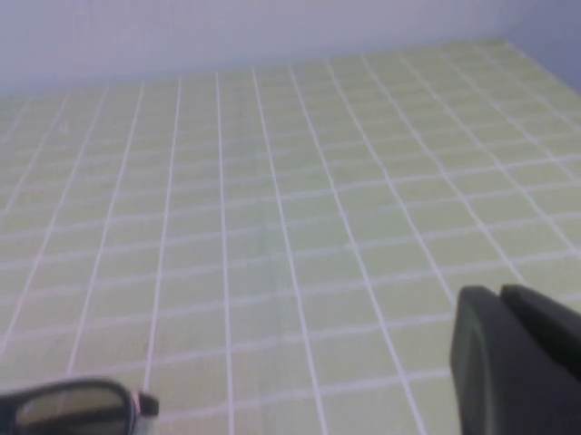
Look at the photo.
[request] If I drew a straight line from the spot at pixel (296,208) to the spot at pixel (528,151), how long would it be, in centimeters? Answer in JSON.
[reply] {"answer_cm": 23.9}
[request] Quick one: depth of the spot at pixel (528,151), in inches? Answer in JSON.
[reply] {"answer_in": 21.2}
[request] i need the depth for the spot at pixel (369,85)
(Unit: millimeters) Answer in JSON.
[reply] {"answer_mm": 722}
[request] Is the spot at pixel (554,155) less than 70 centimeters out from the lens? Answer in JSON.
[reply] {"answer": true}
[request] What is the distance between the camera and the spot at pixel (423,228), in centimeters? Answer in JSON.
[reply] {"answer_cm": 44.9}
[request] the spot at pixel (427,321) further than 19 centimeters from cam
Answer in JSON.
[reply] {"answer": true}
